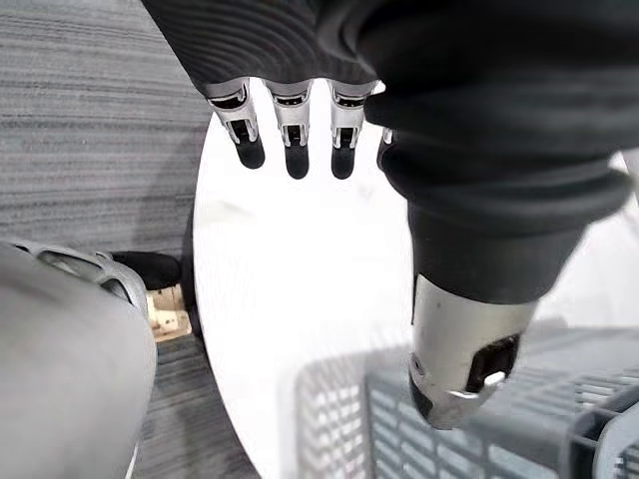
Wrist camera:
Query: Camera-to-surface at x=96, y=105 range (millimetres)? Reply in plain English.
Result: 539 mm from the camera.
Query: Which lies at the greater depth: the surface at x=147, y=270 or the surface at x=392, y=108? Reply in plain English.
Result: The surface at x=147, y=270 is deeper.
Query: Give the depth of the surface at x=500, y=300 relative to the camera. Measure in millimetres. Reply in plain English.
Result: Its depth is about 66 mm.
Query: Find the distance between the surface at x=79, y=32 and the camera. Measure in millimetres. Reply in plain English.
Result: About 540 mm.
